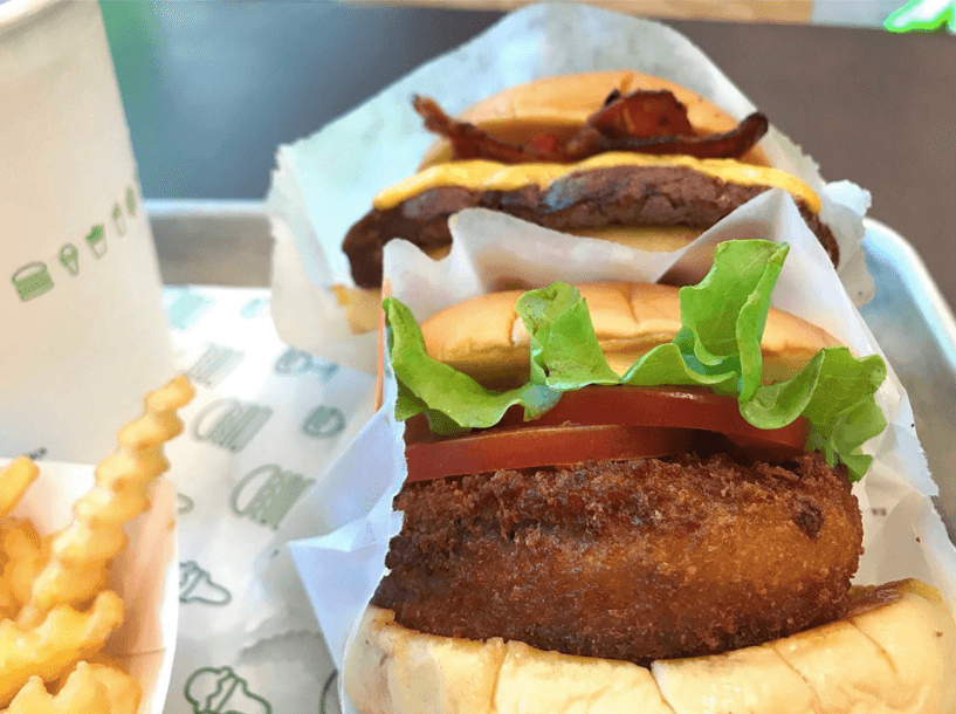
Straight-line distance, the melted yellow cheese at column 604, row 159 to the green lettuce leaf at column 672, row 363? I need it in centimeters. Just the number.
8.6

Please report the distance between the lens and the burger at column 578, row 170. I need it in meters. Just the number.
0.291

